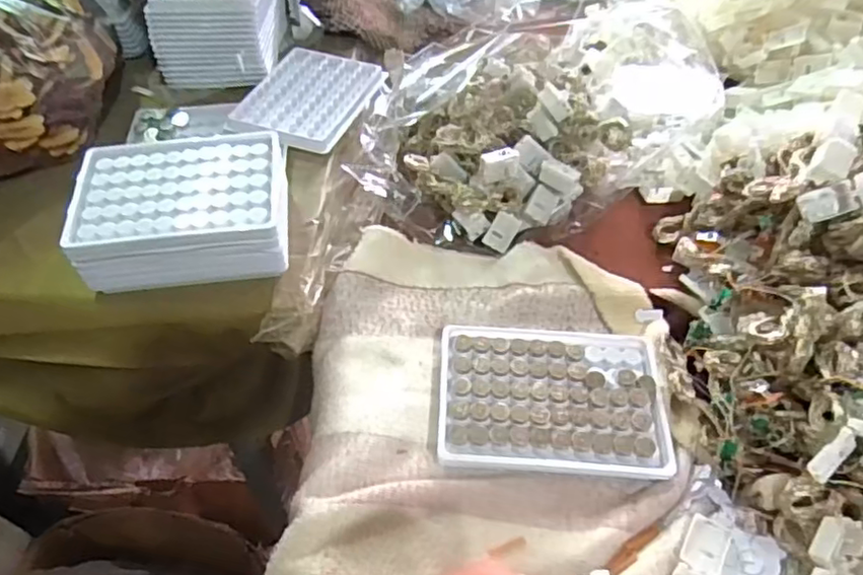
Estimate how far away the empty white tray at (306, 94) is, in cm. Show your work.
Endpoints: (229, 125), (384, 73)
Real size ≈ 13.4 cm
Size in pixels = √((384 − 229)² + (125 − 73)²) = 163 px
Focal length ≈ 640 px
Distance = focal length × real size ÷ size in pixels = 640 × 13.4 ÷ 163 = 52.6 cm
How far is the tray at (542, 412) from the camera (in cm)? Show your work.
Endpoints: (438, 394), (666, 410)
Real size ≈ 13.6 cm
Size in pixels = √((666 − 438)² + (410 − 394)²) = 229 px
Distance = focal length × real size ÷ size in pixels = 640 × 13.6 ÷ 229 = 38.0 cm
